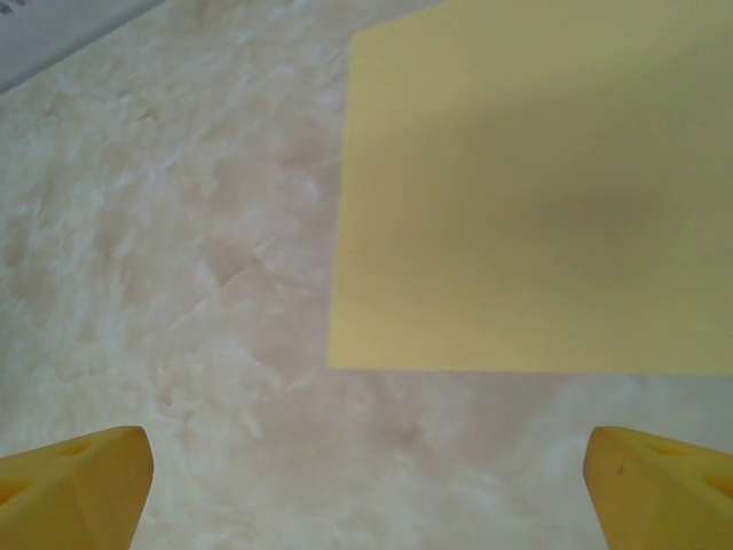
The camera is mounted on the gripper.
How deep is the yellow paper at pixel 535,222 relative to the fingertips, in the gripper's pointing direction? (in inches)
4.5
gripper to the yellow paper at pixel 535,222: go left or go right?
right
